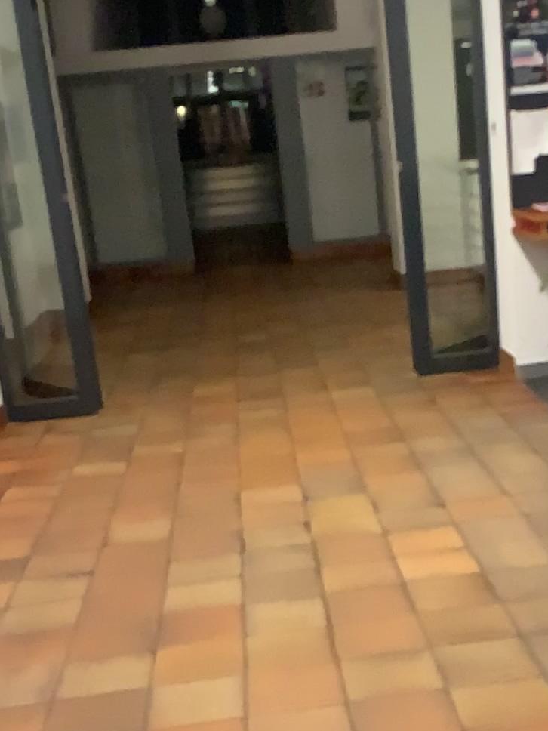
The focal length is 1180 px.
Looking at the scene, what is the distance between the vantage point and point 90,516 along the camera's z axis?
463cm

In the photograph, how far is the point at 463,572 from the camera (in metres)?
3.62

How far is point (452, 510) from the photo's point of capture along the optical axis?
4.22 meters

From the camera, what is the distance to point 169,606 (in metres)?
3.63

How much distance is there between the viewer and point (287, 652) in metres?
3.21

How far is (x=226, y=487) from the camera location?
188 inches

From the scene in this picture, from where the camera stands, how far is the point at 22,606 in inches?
149
